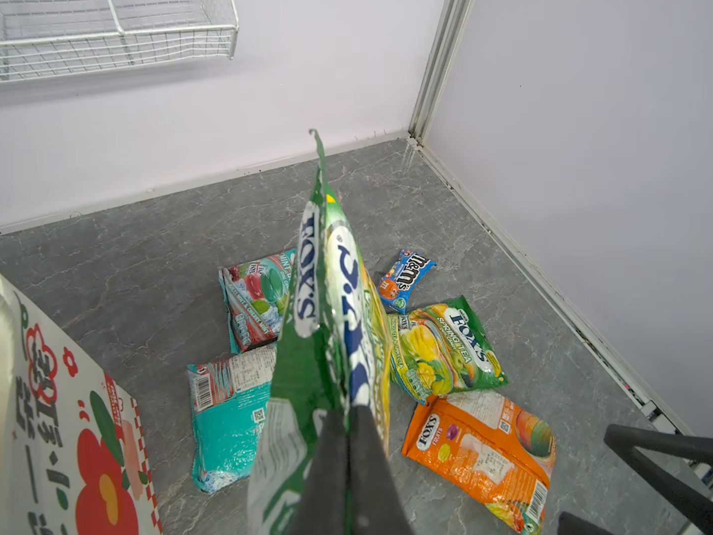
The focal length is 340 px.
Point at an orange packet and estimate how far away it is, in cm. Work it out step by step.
Location: (474, 436)
Edges: (463, 490), (521, 408)
Span in the image = √((521 - 463)² + (490 - 408)²) = 100 px
Real span ≈ 11.5 cm
Depth = focal length · real span / span in the image = 340 · 11.5 / 100 = 39.1 cm
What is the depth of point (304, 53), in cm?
58.2
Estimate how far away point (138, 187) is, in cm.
59.7
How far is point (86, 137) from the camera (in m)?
0.510
